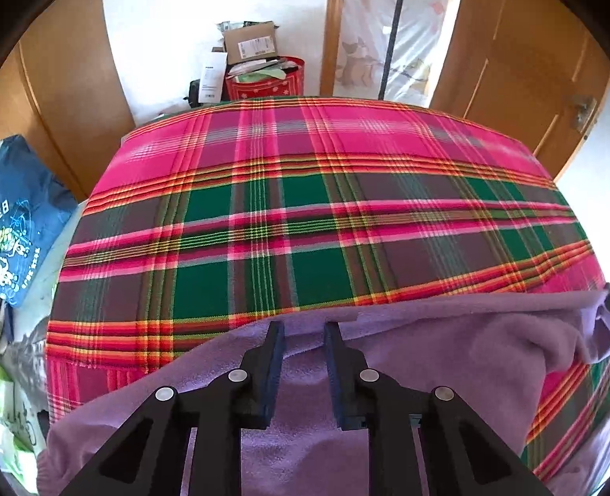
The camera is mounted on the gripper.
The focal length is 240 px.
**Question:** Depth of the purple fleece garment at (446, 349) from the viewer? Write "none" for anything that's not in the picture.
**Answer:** From the look of it, the purple fleece garment at (446, 349) is 0.125 m from the camera.

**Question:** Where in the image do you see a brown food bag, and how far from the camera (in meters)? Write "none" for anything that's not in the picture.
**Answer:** none

